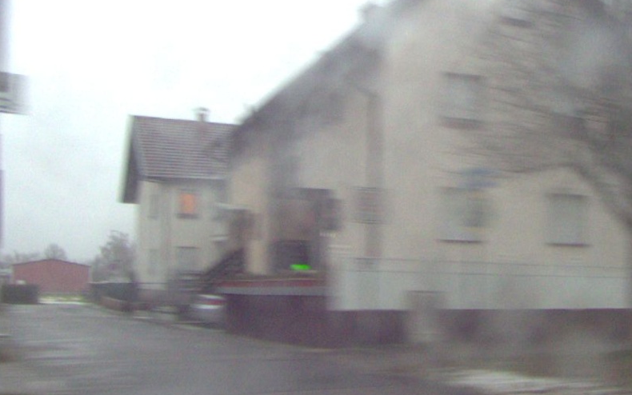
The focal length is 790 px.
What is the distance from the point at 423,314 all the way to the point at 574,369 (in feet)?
17.4

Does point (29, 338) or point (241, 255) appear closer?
point (29, 338)

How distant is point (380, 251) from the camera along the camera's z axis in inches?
619

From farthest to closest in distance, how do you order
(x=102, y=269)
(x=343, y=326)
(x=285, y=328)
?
(x=102, y=269), (x=285, y=328), (x=343, y=326)

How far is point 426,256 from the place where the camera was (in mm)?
16277

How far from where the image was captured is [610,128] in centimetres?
1245

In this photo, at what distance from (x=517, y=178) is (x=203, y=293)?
33.2 feet

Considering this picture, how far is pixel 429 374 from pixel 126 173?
3886cm

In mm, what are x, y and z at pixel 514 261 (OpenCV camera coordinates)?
(4456, 1375, 17633)

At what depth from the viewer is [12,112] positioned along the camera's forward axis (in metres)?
15.1

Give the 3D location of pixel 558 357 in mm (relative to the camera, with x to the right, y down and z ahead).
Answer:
(3584, 2285, 11485)

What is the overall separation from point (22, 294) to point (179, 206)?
100 feet

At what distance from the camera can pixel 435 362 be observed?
1122 cm

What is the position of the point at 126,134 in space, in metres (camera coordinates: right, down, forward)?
(-10.88, -3.41, 45.81)

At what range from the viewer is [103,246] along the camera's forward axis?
55.3 metres

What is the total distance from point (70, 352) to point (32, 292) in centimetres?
5532

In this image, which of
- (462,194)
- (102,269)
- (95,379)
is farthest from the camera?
(102,269)

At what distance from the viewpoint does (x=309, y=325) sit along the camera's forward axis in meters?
15.8

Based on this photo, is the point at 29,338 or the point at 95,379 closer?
the point at 95,379

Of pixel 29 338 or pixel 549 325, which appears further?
pixel 549 325

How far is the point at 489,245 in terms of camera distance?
20178 millimetres

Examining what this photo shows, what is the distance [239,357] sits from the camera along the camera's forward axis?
475 inches

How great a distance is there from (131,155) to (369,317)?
111 ft
